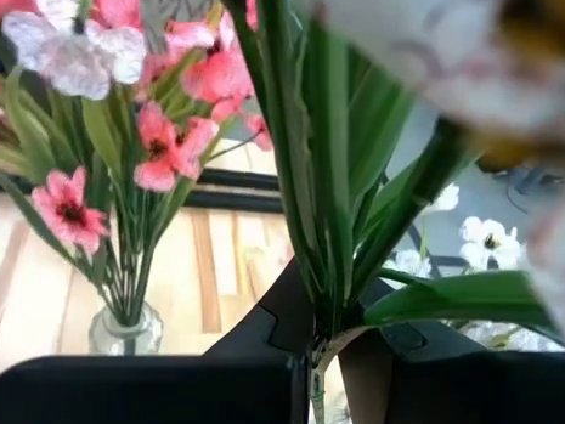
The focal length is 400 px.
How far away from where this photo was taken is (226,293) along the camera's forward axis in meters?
0.50

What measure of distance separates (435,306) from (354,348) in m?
0.02

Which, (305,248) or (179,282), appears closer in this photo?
(305,248)

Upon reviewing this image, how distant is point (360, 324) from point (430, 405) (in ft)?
0.09

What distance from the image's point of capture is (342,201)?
7.0 cm

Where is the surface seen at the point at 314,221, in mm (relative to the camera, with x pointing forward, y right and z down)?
(72, 6, 2)

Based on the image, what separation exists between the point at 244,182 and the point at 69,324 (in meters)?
0.33

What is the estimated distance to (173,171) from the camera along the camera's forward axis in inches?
6.93

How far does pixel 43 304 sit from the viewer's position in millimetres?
418

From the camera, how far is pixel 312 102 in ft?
0.20

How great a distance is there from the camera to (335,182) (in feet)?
0.22

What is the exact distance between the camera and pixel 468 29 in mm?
43

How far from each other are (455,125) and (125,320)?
0.956 ft

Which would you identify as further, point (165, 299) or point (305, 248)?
point (165, 299)

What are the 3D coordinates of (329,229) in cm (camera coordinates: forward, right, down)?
(7.2, 0.9, 0.3)

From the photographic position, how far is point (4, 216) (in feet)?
1.56
